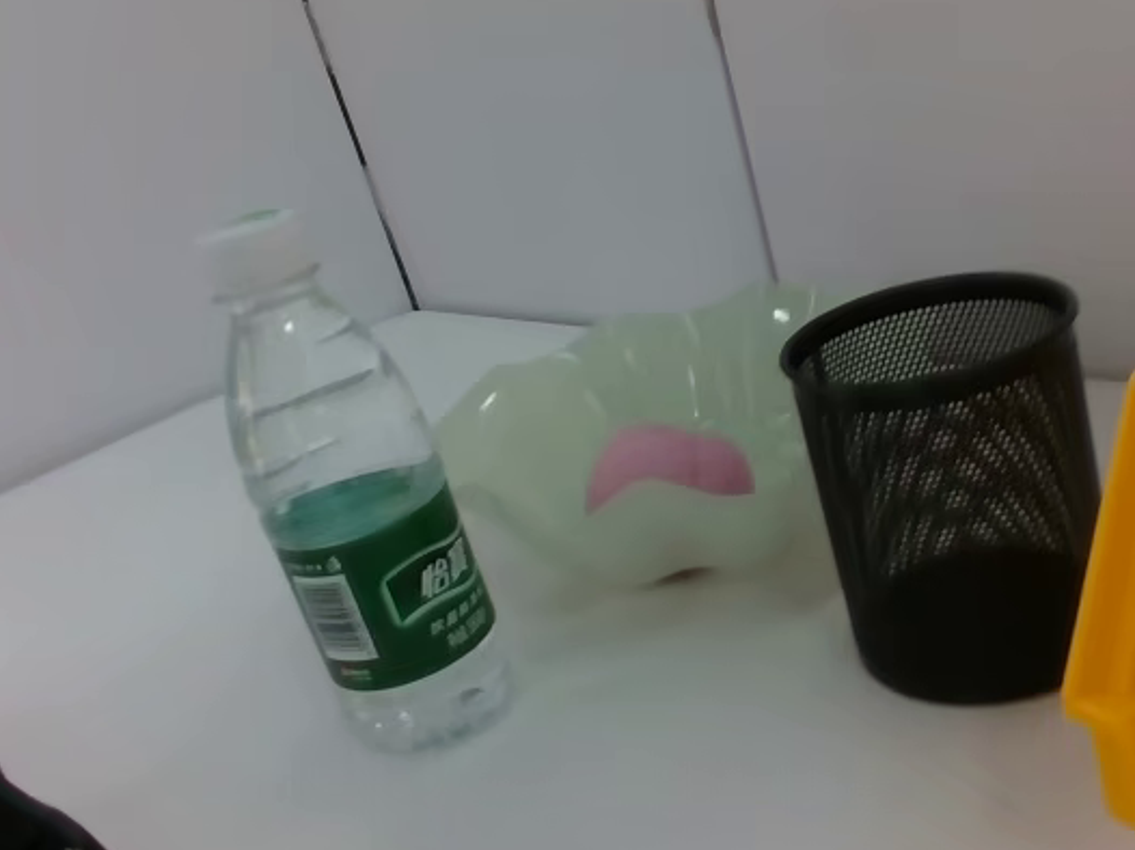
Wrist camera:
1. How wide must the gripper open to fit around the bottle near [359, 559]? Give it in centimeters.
approx. 5.7 centimeters
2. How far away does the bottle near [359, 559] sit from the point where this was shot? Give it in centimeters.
approx. 40.3 centimeters
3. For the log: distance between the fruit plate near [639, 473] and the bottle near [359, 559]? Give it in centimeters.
approx. 11.7 centimeters
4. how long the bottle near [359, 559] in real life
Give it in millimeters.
approx. 178 millimeters
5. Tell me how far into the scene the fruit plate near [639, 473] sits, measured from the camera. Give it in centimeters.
approx. 47.7 centimeters
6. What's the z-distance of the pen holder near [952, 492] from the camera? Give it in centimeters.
approx. 35.1 centimeters
